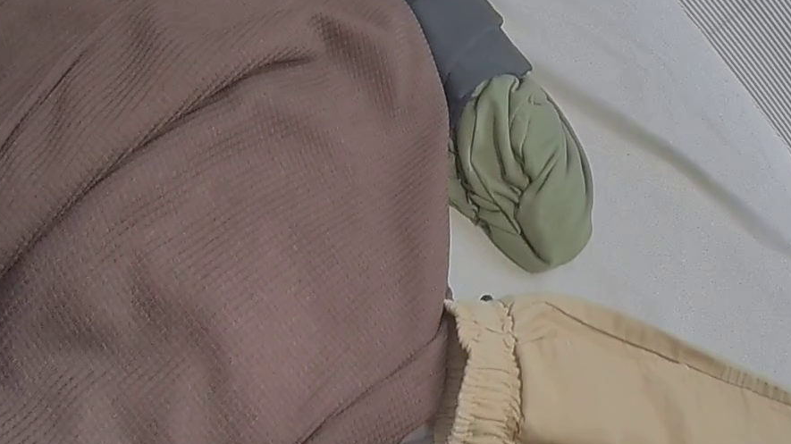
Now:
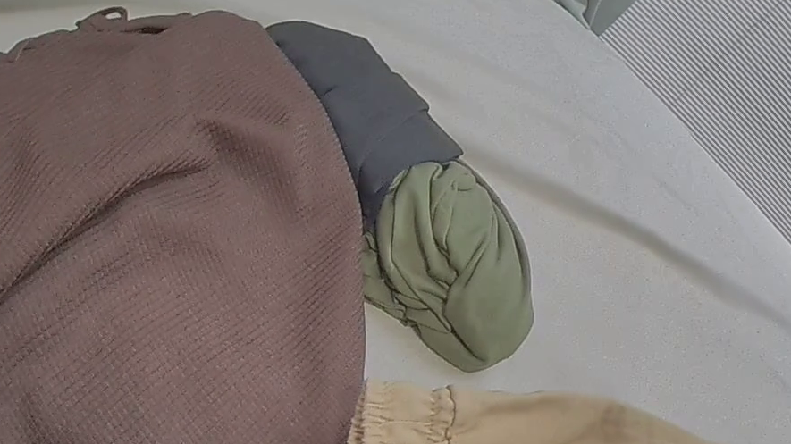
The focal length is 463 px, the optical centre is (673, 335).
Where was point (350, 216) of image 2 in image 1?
[440, 117]
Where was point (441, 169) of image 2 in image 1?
[517, 82]
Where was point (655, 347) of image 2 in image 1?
[693, 271]
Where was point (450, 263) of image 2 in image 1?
[524, 171]
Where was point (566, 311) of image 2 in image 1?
[617, 227]
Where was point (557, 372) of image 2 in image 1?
[608, 282]
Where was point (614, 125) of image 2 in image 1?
[661, 56]
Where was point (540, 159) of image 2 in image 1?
[595, 82]
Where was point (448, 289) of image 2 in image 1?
[520, 194]
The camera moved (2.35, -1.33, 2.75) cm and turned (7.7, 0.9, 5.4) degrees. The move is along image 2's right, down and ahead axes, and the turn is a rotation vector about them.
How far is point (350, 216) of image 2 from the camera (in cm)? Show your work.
In image 1: (440, 117)
Lens distortion: too large to triangulate
Estimated depth ≈ 18.9 cm
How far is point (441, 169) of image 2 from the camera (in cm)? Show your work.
In image 1: (517, 82)
Lens distortion: too large to triangulate
Estimated depth ≈ 24.5 cm
